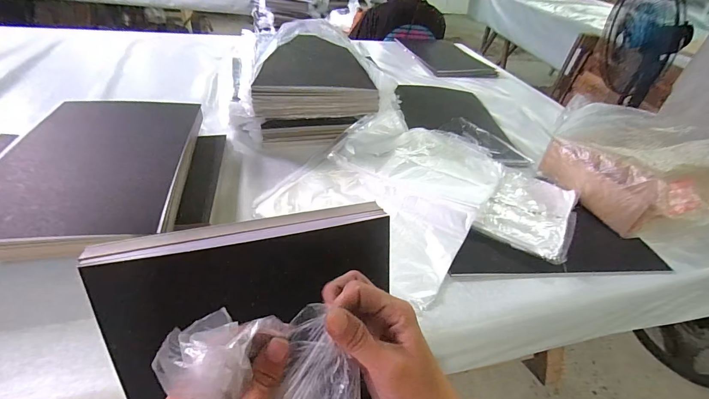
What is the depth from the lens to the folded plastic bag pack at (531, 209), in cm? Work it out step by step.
Opposite edges: (480, 207), (568, 249)
Real span parallel to the image plane ≈ 17.4 cm
Span in pixels = √((568 - 480)² + (249 - 207)²) = 98 px
Focal length ≈ 340 px
Depth = focal length × real span / span in pixels = 340 × 17.4 / 98 = 60.4 cm
